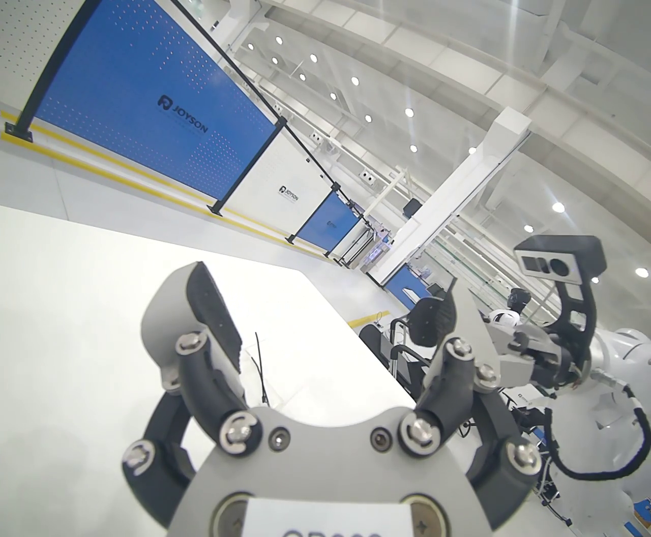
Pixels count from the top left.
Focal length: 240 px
**quick q: the point at <159, 494> under 10cm from the cam?
[A] Yes
[B] No**
[A]

**What distance is the point at <260, 385> from the camera at?
[A] 17cm
[B] 35cm**
[B]

**Compute the depth of the point at <291, 137> in camera coordinates.
[A] 115cm
[B] 242cm**
[B]

**i need the depth for the point at <314, 59>
[A] 1960cm
[B] 970cm
[C] 480cm**
[C]

**need distance the point at <260, 385> to the point at <159, 494>
[A] 14cm
[B] 32cm
[C] 7cm**
[B]

**How far away does the point at <506, 463> sit from the point where this was shot?
[A] 6cm
[B] 9cm**
[A]

**What depth does the camera see the point at <422, 229> at?
[A] 385cm
[B] 613cm
[C] 242cm**
[A]

